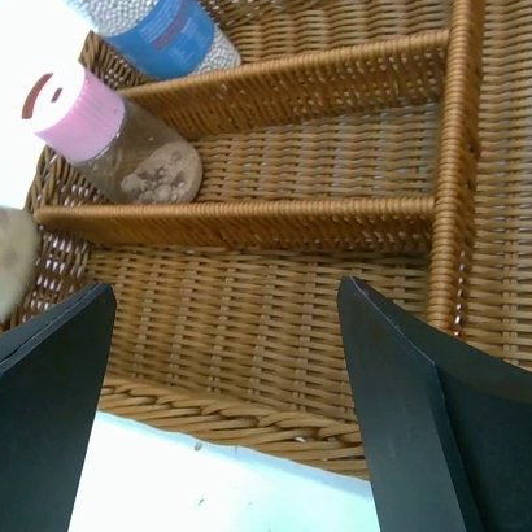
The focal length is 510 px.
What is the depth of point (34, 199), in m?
0.342
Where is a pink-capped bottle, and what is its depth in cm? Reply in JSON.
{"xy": [129, 155], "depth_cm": 29.5}
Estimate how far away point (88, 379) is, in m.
0.123
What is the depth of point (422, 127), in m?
0.275
